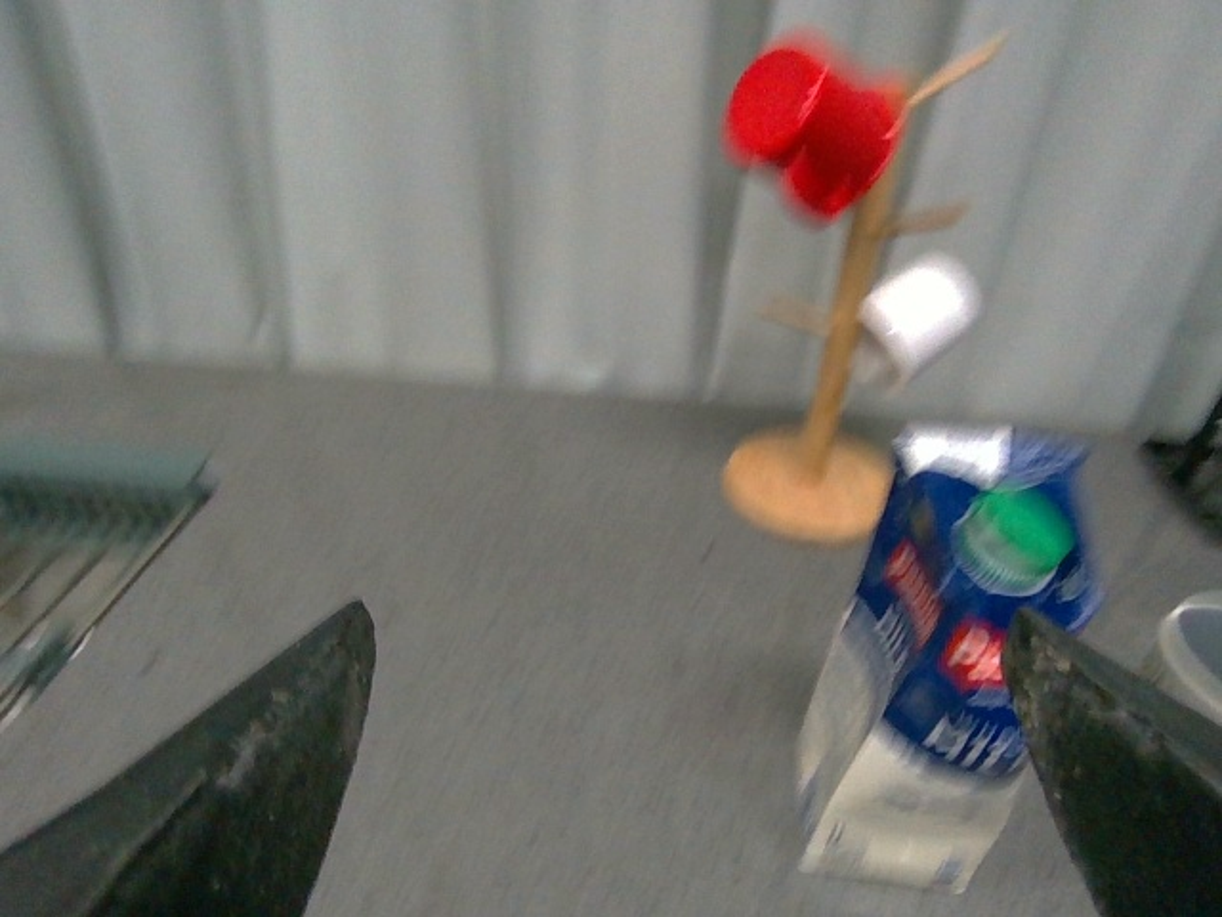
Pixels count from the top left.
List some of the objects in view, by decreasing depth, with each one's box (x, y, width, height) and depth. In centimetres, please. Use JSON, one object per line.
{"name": "black object", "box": [1144, 395, 78, 144], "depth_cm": 61.8}
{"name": "white cup", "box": [855, 252, 125, 138], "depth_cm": 50.9}
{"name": "wooden mug tree", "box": [724, 36, 280, 507], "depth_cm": 40.4}
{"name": "white cup", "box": [1142, 590, 80, 134], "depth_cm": 37.3}
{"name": "blue and white carton", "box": [798, 428, 304, 464], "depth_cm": 28.1}

